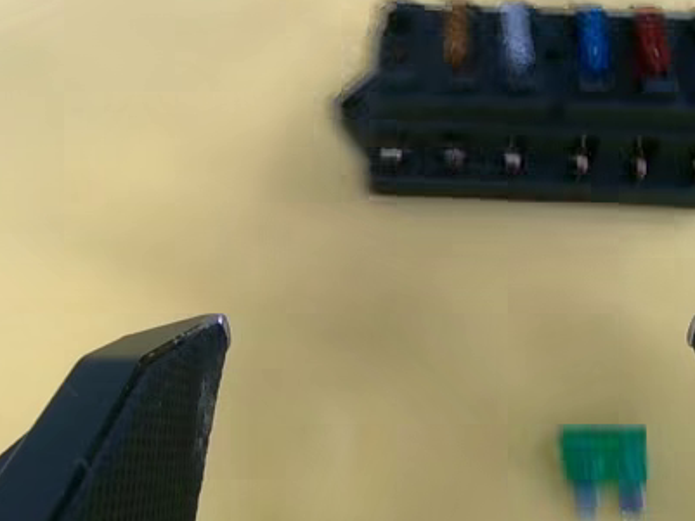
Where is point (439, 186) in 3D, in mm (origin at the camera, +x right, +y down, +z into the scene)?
(23, -19, 172)

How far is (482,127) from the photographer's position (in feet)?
0.538

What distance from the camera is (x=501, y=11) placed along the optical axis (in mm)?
173

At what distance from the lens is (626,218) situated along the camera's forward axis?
0.577 feet

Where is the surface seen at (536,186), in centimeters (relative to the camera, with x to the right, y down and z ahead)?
(4.7, -1.9, 16.8)

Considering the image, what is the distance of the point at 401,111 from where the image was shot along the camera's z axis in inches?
6.42

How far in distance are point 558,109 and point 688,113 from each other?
30mm

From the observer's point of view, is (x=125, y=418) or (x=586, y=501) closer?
(x=125, y=418)

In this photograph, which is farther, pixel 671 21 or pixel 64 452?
pixel 671 21

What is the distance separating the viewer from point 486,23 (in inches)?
6.78

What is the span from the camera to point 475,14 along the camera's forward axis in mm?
173

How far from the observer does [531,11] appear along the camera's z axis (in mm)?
170

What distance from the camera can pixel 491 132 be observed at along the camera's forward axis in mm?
165

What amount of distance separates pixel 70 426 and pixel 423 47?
13.3 centimetres

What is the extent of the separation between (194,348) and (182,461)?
1.4 centimetres

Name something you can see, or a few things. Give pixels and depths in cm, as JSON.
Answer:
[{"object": "fuse box", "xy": [545, 104], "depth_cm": 15.8}]

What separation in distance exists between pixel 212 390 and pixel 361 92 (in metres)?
0.110
